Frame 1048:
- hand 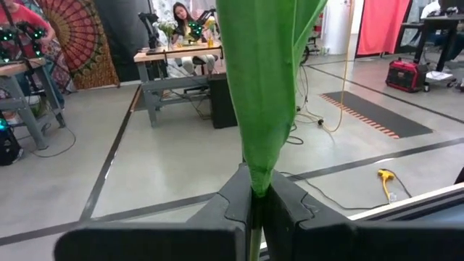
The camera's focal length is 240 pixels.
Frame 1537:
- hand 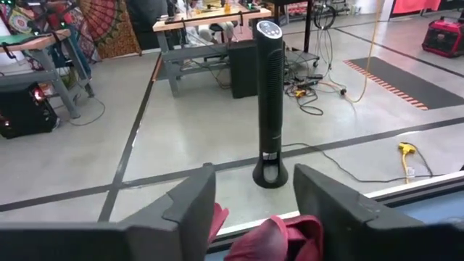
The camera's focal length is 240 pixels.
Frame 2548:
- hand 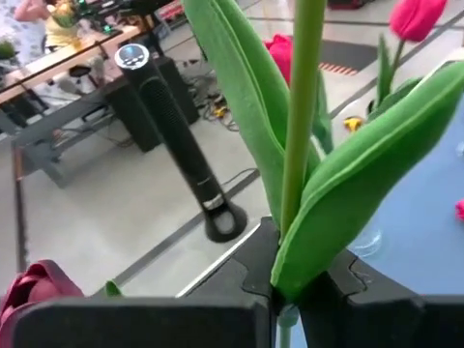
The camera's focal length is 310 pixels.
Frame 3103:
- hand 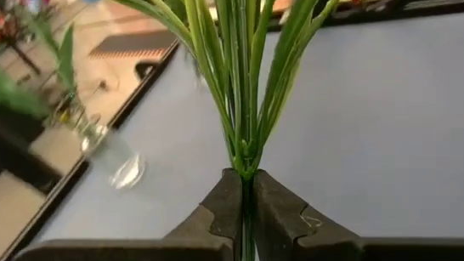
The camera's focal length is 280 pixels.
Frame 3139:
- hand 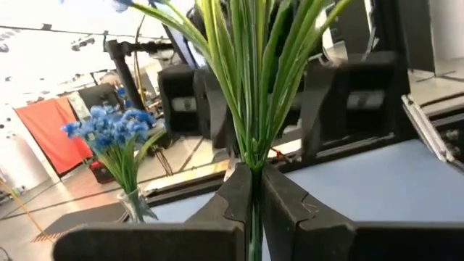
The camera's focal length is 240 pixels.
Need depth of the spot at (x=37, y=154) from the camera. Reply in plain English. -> It's about 4.66 m away.
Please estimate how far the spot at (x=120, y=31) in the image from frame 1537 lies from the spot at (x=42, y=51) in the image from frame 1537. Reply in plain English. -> My estimate is 2.16 m.
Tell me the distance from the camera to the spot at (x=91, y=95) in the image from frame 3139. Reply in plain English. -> About 3.52 m.
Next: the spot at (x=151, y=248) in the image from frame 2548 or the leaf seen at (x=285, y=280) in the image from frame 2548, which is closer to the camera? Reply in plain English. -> Pretty sure it's the leaf seen at (x=285, y=280) in the image from frame 2548.
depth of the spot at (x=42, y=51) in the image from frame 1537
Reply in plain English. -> It's roughly 2.30 m from the lens.
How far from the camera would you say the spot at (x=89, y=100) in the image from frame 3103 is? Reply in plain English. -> That's 2.56 m.
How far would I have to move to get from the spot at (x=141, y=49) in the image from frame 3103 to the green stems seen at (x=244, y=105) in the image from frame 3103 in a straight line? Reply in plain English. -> Close to 3.14 m.
